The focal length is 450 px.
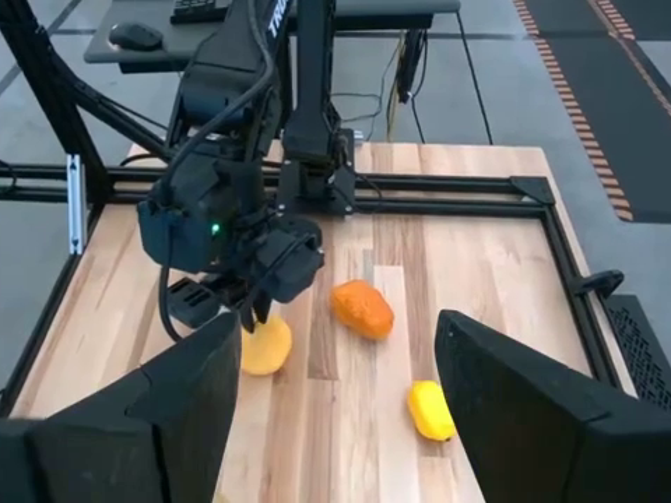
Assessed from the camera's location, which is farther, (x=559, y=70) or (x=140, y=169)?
(x=559, y=70)

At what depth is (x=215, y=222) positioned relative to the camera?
0.334 metres

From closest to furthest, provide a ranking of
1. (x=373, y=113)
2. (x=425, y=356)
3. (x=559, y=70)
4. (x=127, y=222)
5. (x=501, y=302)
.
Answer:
(x=425, y=356) → (x=501, y=302) → (x=127, y=222) → (x=373, y=113) → (x=559, y=70)

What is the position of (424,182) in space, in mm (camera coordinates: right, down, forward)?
(149, -118, 787)

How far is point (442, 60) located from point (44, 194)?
2538 mm

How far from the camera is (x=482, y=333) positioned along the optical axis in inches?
3.65

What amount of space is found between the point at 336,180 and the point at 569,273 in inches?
14.75

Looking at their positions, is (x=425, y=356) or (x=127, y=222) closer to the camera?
(x=425, y=356)

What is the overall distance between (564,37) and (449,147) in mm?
2719

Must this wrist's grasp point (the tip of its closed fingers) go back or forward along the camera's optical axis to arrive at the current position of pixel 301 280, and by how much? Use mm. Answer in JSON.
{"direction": "forward", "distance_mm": 302}

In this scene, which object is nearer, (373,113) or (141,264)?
(141,264)

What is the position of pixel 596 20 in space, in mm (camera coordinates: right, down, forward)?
(1739, -1552, 3151)

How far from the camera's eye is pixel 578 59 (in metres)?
2.813

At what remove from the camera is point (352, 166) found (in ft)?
2.627

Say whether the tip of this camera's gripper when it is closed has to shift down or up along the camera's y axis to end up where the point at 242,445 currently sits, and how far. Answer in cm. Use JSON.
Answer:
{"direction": "down", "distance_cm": 20.9}

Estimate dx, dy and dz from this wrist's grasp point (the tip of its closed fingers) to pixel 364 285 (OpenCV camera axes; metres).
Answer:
(0.035, 0.027, 0.500)

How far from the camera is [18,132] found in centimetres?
219.2

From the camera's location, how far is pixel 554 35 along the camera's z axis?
9.830 ft

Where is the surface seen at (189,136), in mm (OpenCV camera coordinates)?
(-122, -96, 367)

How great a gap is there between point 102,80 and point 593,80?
2779mm

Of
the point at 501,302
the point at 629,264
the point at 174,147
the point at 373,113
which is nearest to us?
the point at 174,147

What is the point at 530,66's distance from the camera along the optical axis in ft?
8.993

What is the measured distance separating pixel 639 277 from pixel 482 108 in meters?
1.148

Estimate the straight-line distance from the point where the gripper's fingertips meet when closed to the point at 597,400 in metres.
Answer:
0.056

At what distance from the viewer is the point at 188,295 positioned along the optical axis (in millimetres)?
406

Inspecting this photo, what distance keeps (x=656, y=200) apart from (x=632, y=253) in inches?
14.75

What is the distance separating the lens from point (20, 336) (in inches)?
56.81
